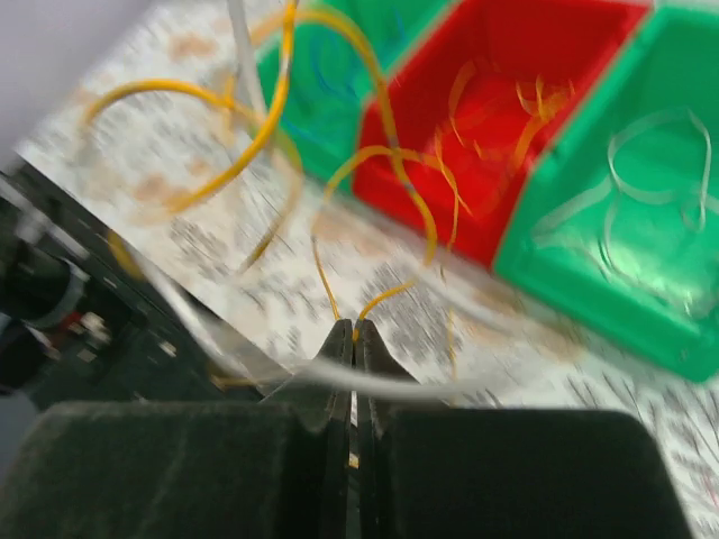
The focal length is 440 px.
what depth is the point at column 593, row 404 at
0.249m from the camera.
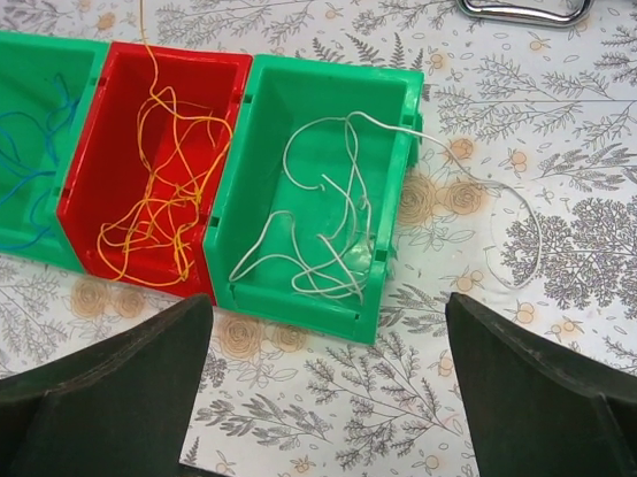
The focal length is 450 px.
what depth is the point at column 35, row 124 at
0.426m from the camera.
